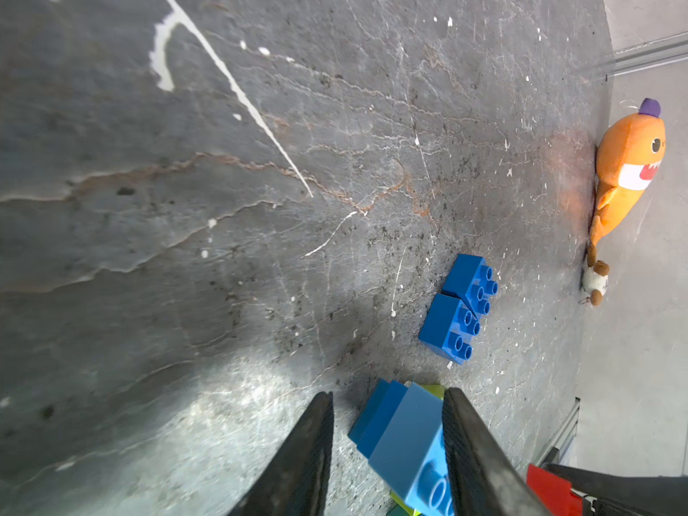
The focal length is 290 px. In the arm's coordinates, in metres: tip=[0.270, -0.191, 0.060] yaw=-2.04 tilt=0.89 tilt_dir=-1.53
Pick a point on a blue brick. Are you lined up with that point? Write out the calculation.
Blue brick: pixel (450, 327)
Spot straight below the gripper: (309, 363)
Error right in the picture ≈ 0.085 m
Error up in the picture ≈ -0.002 m
Picture right, in the arm's axes = (cos(yaw), sin(yaw)) = (cos(-2.04), sin(-2.04)) = (-0.452, -0.892)
Picture up, in the arm's axes = (-sin(yaw), cos(yaw)) = (0.892, -0.452)
Move = error right × picture right + error up × picture up = 0.085 × (-0.452, -0.892) + (-0.002) × (0.892, -0.452) = (-0.040, -0.075) m
New position = tip + move = (0.270, -0.191) + (-0.040, -0.075) = (0.230, -0.266) m
Distance to move = √((-0.040)² + (-0.075)²) = 0.085 m
Lined up (within 0.02 m)? 0.085 ≥ 0.02, so no
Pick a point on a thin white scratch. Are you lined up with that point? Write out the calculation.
Thin white scratch: pixel (321, 246)
Spot straight below the gripper: (309, 363)
Error right in the picture ≈ 0.006 m
Error up in the picture ≈ 0.048 m
Picture right, in the arm's axes = (cos(yaw), sin(yaw)) = (cos(-2.04), sin(-2.04)) = (-0.452, -0.892)
Picture up, in the arm's axes = (-sin(yaw), cos(yaw)) = (0.892, -0.452)
Move = error right × picture right + error up × picture up = 0.006 × (-0.452, -0.892) + 0.048 × (0.892, -0.452) = (0.040, -0.027) m
New position = tip + move = (0.270, -0.191) + (0.040, -0.027) = (0.310, -0.218) m
Distance to move = √(0.040² + (-0.027)²) = 0.048 m
Lined up (within 0.02 m)? 0.048 ≥ 0.02, so no
